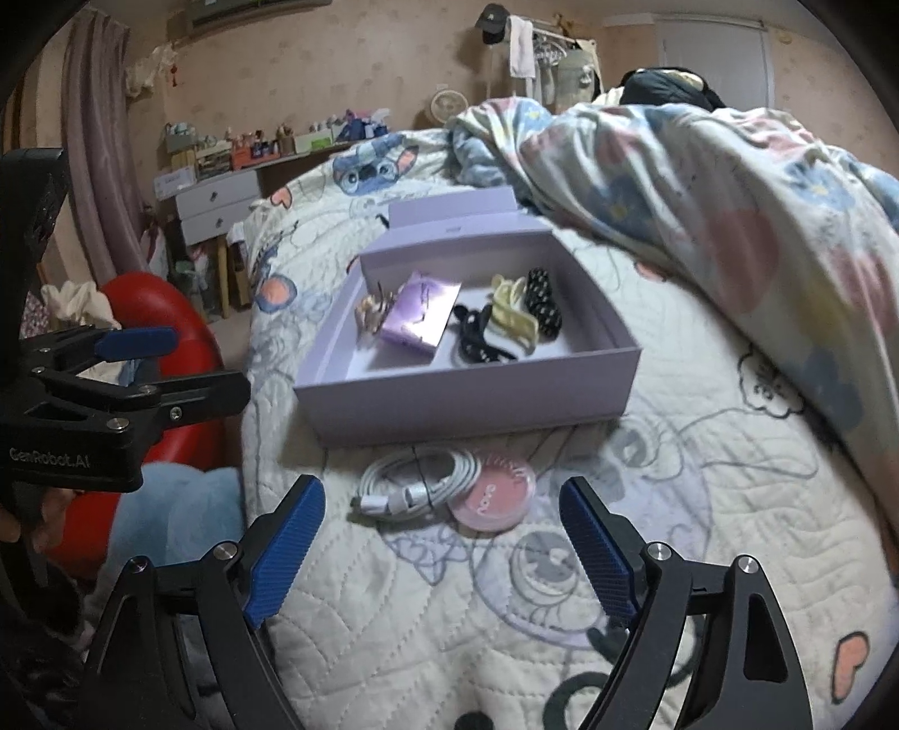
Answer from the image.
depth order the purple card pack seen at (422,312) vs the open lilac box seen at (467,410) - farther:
purple card pack
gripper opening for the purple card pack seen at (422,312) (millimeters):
53
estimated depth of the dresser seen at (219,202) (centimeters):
111.8
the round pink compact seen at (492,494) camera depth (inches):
7.8
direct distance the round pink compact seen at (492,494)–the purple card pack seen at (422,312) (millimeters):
170
